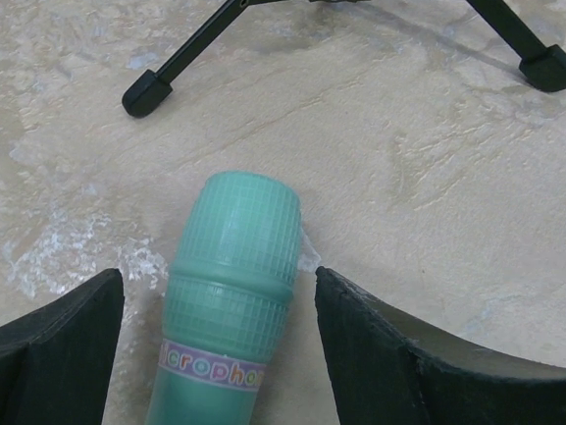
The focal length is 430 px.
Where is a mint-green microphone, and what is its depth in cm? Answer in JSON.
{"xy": [235, 262], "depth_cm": 13.5}
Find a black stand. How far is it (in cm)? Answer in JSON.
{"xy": [547, 66], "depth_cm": 18.6}
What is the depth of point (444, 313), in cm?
17.0
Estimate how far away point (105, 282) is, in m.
0.123
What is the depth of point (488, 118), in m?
0.194
